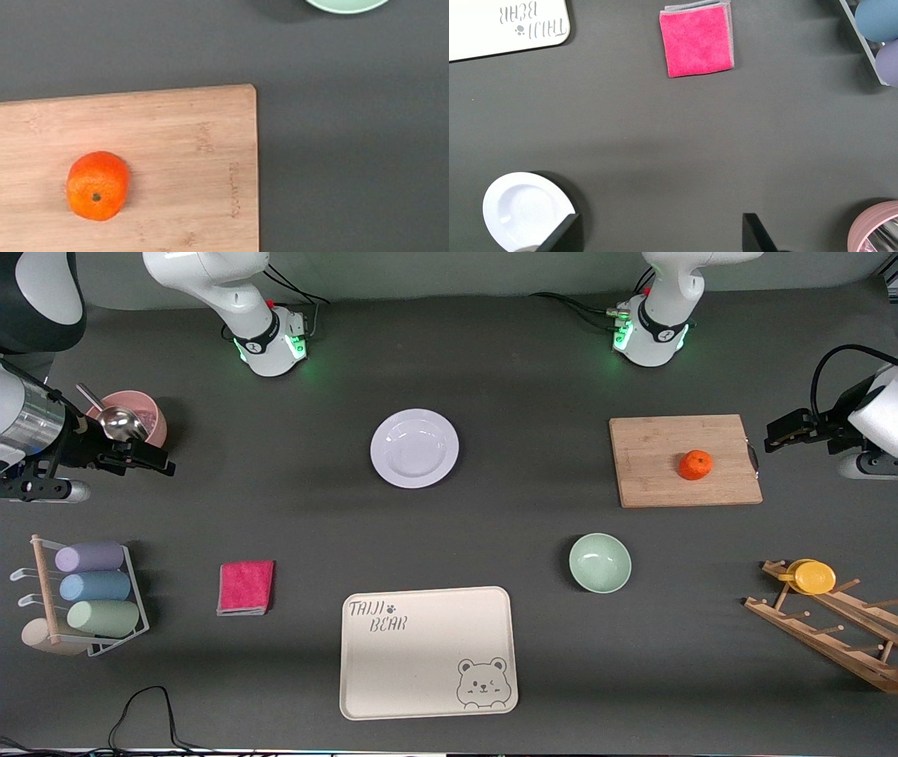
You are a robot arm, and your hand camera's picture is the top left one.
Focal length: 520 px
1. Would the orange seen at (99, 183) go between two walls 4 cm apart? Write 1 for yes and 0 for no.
0
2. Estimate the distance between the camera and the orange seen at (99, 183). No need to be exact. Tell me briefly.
Approximately 53 cm.
